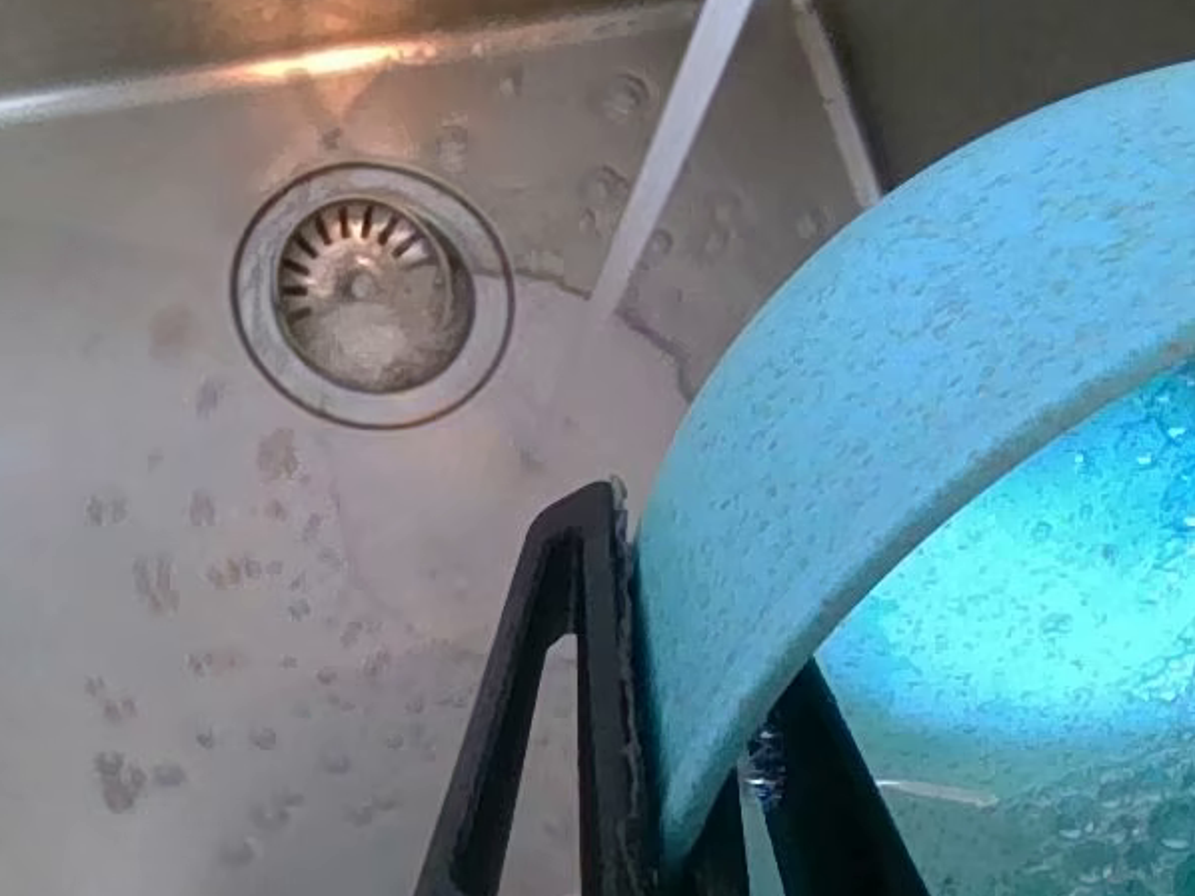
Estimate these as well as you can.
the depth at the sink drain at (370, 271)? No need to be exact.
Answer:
around 0.53 m
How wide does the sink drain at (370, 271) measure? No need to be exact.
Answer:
around 0.11 m
